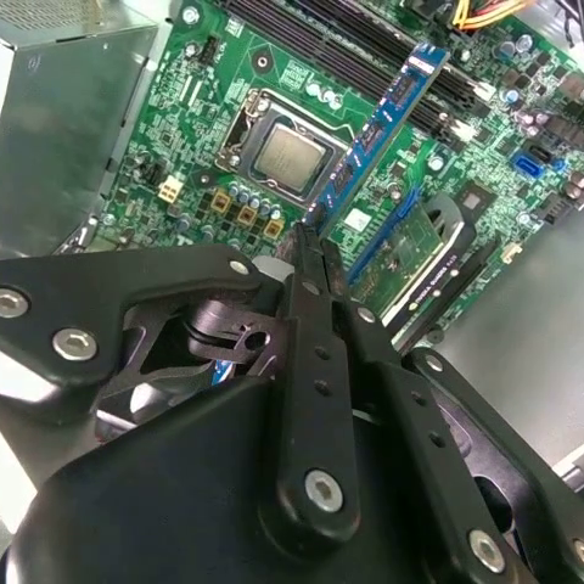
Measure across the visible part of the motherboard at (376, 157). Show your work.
True span ~ 25.1 cm
Opposite edges: (151, 86), (564, 216)
Apparent span = sqrt((564 - 151)**2 + (216 - 86)**2) = 433 px
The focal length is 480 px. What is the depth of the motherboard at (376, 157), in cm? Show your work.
Depth = focal length * true span / apparent span = 480 * 25.1 / 433 = 27.8 cm
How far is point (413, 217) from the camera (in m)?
0.272
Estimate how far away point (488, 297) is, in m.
0.318
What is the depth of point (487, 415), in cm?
11.3
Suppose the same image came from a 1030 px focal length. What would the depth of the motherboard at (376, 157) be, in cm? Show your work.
Depth = focal length * true span / apparent span = 1030 * 25.1 / 433 = 59.7 cm
